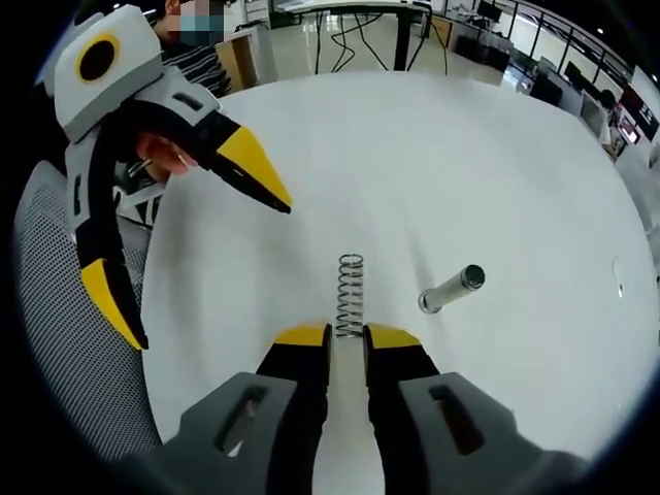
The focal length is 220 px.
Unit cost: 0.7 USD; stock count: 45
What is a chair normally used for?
Sitting on.
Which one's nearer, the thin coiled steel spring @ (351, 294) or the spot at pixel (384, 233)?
The thin coiled steel spring @ (351, 294).
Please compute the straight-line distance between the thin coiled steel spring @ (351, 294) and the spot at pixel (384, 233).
2.0 inches.
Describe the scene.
A gripper with yellow and black fingertips is positioned at a coiled metal spring on a white table, with a metal cylinder standing nearby. A second, similar gripper is on the left, close to a person in a striped top. An office with desks and monitors is visible in the background.
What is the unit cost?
0.7 USD
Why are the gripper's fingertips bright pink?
The gripper's fingertips are yellow and black, not pink.
